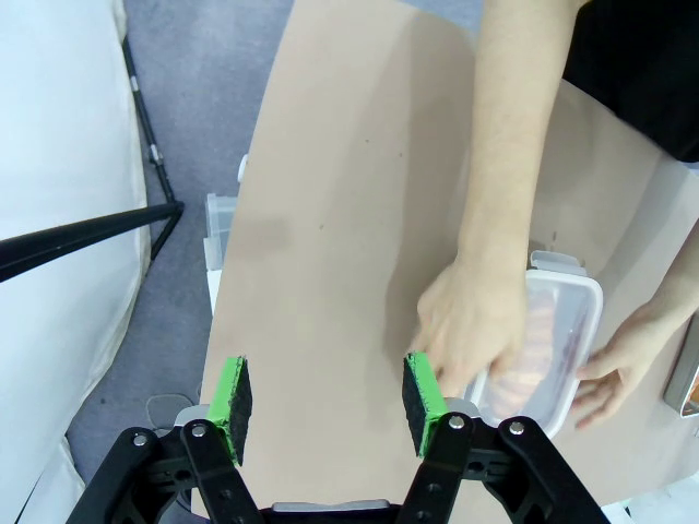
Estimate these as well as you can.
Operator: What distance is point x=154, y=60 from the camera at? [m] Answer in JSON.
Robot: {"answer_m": 1.223}
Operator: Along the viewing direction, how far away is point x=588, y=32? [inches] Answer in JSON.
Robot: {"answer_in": 13.6}
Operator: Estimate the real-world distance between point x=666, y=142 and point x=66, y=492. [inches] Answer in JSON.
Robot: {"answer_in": 85.5}
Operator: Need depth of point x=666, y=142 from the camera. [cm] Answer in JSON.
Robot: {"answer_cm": 36.9}
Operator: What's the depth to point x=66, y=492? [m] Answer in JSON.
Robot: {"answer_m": 1.238}
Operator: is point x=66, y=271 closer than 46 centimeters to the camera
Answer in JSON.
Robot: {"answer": false}
